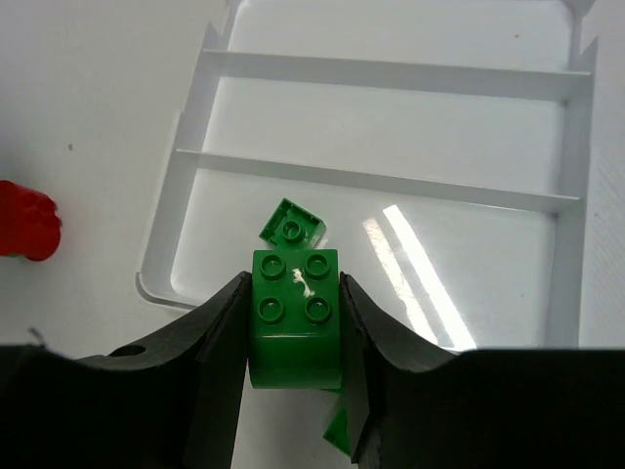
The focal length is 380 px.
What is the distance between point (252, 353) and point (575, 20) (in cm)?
31.3

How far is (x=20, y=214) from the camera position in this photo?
29.1cm

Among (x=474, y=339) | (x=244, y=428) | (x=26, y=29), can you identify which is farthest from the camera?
(x=26, y=29)

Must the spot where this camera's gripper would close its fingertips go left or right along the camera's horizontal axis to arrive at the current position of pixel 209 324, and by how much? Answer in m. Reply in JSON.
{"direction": "left", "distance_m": 0.019}

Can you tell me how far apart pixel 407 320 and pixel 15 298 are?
1.035 ft

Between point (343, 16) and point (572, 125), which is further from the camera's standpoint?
point (343, 16)

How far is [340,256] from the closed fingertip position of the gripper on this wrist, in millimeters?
120

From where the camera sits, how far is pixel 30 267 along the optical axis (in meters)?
0.317

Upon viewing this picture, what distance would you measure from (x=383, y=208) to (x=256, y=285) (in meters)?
0.153

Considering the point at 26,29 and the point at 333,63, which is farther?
the point at 26,29

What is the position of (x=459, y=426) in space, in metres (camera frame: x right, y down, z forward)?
(0.014, 0.018, 0.037)

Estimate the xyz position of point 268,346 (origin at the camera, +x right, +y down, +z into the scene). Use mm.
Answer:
(-15, 35, 127)

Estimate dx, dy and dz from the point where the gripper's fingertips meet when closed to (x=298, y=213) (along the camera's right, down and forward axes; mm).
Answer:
(-4, -35, 112)

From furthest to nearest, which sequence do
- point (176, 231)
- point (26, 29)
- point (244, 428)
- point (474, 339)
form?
point (26, 29) → point (176, 231) → point (244, 428) → point (474, 339)

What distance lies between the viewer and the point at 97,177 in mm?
321

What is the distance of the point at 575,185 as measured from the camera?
0.742 ft

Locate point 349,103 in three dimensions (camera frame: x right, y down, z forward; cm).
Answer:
(2.7, -10.3, 28.7)

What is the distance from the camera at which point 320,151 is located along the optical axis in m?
0.284

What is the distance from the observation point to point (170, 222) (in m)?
0.276

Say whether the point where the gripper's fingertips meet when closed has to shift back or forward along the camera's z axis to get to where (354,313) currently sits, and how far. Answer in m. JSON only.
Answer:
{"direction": "back", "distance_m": 0.047}

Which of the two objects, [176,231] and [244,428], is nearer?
[244,428]

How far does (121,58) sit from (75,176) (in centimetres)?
11.4

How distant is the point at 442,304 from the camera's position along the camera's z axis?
0.249m

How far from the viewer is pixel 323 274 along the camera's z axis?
0.136m

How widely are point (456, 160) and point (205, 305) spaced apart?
217mm

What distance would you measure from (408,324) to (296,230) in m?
0.098

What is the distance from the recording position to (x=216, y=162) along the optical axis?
28.0 centimetres
